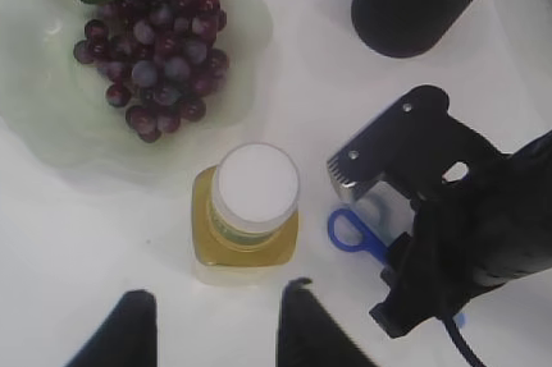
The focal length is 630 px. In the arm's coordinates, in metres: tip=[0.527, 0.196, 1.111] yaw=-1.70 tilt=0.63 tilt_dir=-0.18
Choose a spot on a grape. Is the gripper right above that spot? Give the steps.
Grape: pixel (145, 74)
Where the gripper would land: (192, 335)
Offset right in the picture ~ -0.036 m
Offset up in the picture ~ 0.175 m
Picture right, in the arm's axes = (cos(yaw), sin(yaw)) = (cos(-1.70), sin(-1.70)) = (-0.129, -0.992)
Picture up, in the arm's axes = (-sin(yaw), cos(yaw)) = (0.992, -0.129)
Move = offset right * picture right + offset up * picture up = -0.036 * (-0.129, -0.992) + 0.175 * (0.992, -0.129) = (0.178, 0.013) m
New position = tip + move = (0.527, 0.196) + (0.178, 0.013) = (0.705, 0.209) m
Length of the move = sqrt(0.178**2 + 0.013**2) = 0.178 m
Lined up (within 0.02 m)? 0.178 >= 0.02, so no
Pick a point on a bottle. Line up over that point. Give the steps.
Bottle: pixel (245, 197)
Where the gripper would land: (192, 335)
Offset right in the picture ~ 0.019 m
Offset up in the picture ~ 0.060 m
Picture right, in the arm's axes = (cos(yaw), sin(yaw)) = (cos(-1.70), sin(-1.70)) = (-0.129, -0.992)
Picture up, in the arm's axes = (-sin(yaw), cos(yaw)) = (0.992, -0.129)
Move = offset right * picture right + offset up * picture up = 0.019 * (-0.129, -0.992) + 0.060 * (0.992, -0.129) = (0.057, -0.027) m
New position = tip + move = (0.527, 0.196) + (0.057, -0.027) = (0.584, 0.169) m
Length of the move = sqrt(0.057**2 + (-0.027)**2) = 0.063 m
Lined up before the move (within 0.02 m)? 0.063 >= 0.02, so no
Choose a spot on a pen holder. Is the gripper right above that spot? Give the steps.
Pen holder: pixel (401, 14)
Where the gripper would land: (192, 335)
Offset right in the picture ~ 0.149 m
Offset up in the picture ~ 0.229 m
Picture right, in the arm's axes = (cos(yaw), sin(yaw)) = (cos(-1.70), sin(-1.70)) = (-0.129, -0.992)
Picture up, in the arm's axes = (-sin(yaw), cos(yaw)) = (0.992, -0.129)
Move = offset right * picture right + offset up * picture up = 0.149 * (-0.129, -0.992) + 0.229 * (0.992, -0.129) = (0.208, -0.177) m
New position = tip + move = (0.527, 0.196) + (0.208, -0.177) = (0.735, 0.019) m
Length of the move = sqrt(0.208**2 + (-0.177)**2) = 0.273 m
Lined up (within 0.02 m)? 0.273 >= 0.02, so no
